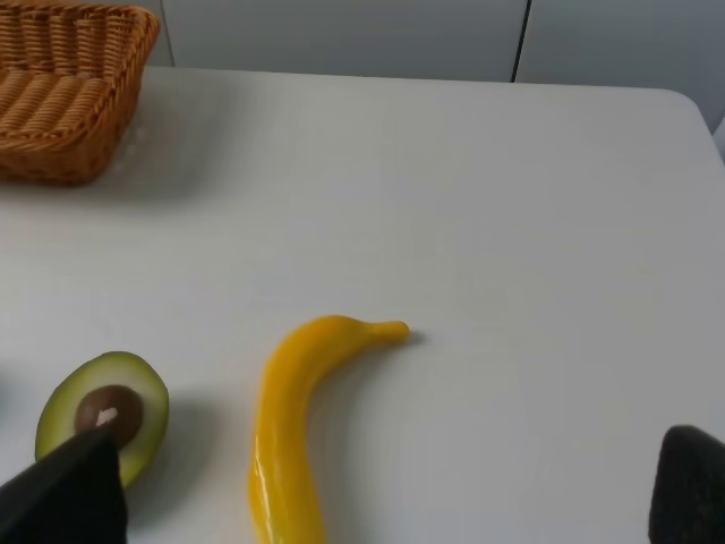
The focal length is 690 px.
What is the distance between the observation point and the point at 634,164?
59.1cm

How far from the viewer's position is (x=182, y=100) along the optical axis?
623 mm

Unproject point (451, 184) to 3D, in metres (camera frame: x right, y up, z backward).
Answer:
(0.071, 0.073, -0.565)

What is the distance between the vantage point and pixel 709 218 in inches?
21.72

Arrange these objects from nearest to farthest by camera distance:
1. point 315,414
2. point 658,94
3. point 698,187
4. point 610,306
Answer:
point 315,414 < point 610,306 < point 698,187 < point 658,94

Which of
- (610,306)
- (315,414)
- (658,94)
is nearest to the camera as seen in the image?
(315,414)

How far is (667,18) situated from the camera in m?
0.706

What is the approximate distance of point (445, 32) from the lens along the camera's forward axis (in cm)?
72.3

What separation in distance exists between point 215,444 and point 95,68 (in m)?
0.384

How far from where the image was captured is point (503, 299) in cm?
48.6

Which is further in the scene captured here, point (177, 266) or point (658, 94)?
point (658, 94)

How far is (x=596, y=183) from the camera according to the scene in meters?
0.573

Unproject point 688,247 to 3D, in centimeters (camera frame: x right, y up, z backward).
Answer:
(24.5, 1.9, -52.9)

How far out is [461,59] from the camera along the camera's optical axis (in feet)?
2.446

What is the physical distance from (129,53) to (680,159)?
18.27 inches

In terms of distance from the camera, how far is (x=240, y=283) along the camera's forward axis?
48.3 centimetres

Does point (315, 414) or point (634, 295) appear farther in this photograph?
point (634, 295)

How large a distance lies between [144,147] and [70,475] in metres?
0.517

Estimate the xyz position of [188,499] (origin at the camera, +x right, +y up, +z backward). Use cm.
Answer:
(-9.7, -12.4, -38.2)

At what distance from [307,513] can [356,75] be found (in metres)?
0.535

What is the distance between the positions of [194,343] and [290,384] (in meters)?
0.088

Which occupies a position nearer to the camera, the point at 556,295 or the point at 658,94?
the point at 556,295

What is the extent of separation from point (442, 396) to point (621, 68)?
48.7 centimetres
